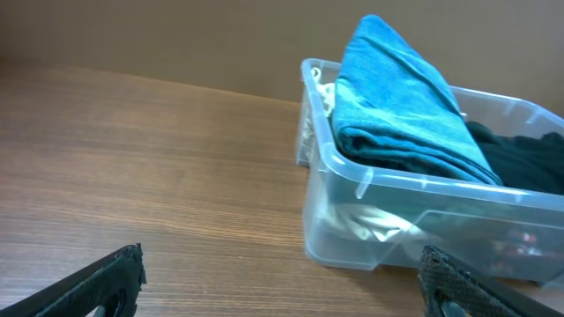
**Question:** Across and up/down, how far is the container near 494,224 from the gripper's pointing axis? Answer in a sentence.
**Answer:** The sideways and vertical offset from the gripper's axis to the container near 494,224 is 18.8 cm right and 9.0 cm down.

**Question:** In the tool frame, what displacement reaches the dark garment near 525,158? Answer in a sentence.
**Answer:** Move 29.7 cm right, 7.9 cm down and 24.1 cm forward.

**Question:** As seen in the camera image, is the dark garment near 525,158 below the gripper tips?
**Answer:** No.

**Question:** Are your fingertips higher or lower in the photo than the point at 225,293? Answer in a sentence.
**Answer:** In the photo, the fingertips appear higher than the point at 225,293.

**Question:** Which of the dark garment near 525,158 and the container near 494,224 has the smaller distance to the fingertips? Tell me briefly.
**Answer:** The container.

